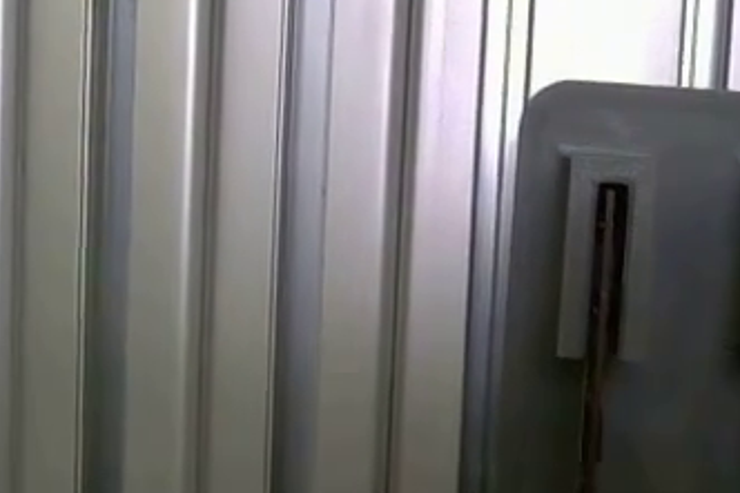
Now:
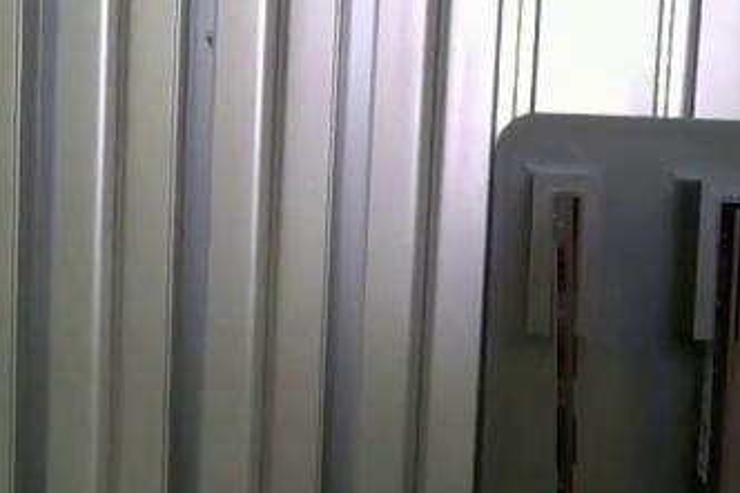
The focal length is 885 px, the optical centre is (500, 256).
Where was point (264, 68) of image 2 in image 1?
[201, 33]
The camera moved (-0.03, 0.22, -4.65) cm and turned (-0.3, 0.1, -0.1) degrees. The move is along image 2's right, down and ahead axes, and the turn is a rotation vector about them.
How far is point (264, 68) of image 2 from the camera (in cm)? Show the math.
Match in image 1: (201, 33)
Lens distortion: small
Corrected for the turn = (201, 33) rotated by (0.3, -0.1, 0.1) degrees = (199, 27)
Parallax in x = 199 − 264 = -65 px
Pixels from centre = 199 − 500 = -301 px
Depth = (focal length × move right − pixels from centre × move ahead) ÷ parallax = (885 × (-0.03) − (-301) × (-4.65)) ÷ (-65) = (-26.55 − 1399.65) ÷ (-65) = -1426.2 ÷ (-65) = 21.9 cm
